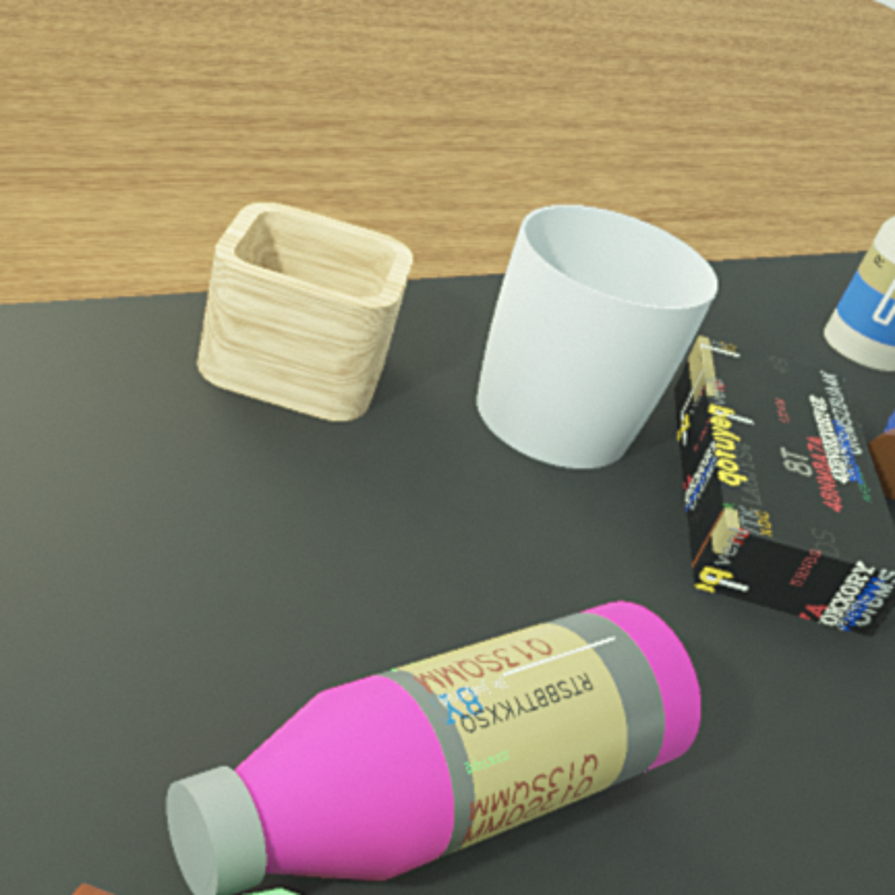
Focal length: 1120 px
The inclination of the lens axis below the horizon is 35°.
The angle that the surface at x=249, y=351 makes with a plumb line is 0°.
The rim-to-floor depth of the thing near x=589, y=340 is 80 mm.
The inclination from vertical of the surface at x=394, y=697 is 75°.
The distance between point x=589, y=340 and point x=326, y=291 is 105 mm.
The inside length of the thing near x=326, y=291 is 62 mm.
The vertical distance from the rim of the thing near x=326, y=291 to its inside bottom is 49 mm.
